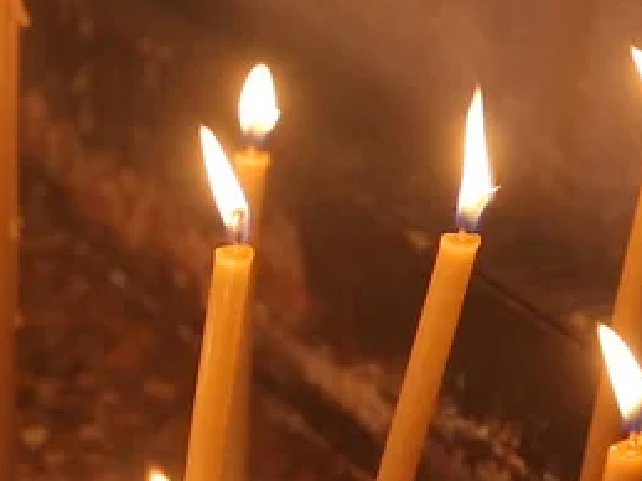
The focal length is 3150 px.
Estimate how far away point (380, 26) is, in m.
0.796
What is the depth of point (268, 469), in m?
0.774
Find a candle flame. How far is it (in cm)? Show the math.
Position in the image: (474, 167)
Endpoints: (472, 229), (477, 88)
Apparent span = √((477 − 472)² + (229 − 88)²) = 141 px
Real span ≈ 2.6 cm
Depth = focal length × real span ÷ apparent span = 3150 × 2.6 ÷ 141 = 58.1 cm
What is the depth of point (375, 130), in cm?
80.1
